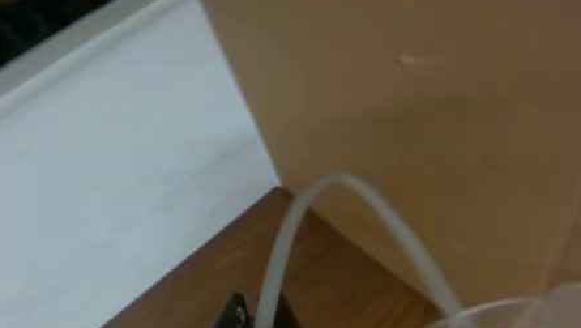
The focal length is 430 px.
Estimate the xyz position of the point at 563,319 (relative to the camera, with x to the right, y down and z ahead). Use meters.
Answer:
(0.224, 0.129, 0.371)

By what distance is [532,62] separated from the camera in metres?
0.248

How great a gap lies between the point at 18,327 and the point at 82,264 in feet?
0.386

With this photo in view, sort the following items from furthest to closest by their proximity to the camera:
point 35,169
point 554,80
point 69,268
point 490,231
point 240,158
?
point 240,158
point 69,268
point 35,169
point 490,231
point 554,80

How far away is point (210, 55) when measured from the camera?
0.552 metres

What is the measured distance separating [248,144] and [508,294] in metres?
0.397

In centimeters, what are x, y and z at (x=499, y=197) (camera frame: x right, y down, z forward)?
(15.5, 2.6, 33.5)

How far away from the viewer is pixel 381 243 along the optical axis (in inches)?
22.17

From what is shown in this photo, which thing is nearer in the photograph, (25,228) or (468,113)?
(468,113)

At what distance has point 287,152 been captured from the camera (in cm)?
61.6

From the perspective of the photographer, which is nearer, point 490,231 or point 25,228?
point 490,231

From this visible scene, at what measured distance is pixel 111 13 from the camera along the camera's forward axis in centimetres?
47.1

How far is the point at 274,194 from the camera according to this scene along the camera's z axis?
2.416 ft

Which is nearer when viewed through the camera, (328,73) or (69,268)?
(328,73)

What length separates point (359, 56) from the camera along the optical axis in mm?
357

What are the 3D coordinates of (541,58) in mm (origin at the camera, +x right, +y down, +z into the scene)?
(132, -56, 243)

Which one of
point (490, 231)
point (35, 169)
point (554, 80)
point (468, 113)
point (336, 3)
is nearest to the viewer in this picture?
point (554, 80)

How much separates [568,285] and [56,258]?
0.547 metres

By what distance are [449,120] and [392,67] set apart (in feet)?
0.192

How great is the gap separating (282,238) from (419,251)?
23.8 centimetres

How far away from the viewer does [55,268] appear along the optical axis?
526mm

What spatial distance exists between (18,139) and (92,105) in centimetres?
8.7

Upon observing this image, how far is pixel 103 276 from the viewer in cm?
58.5
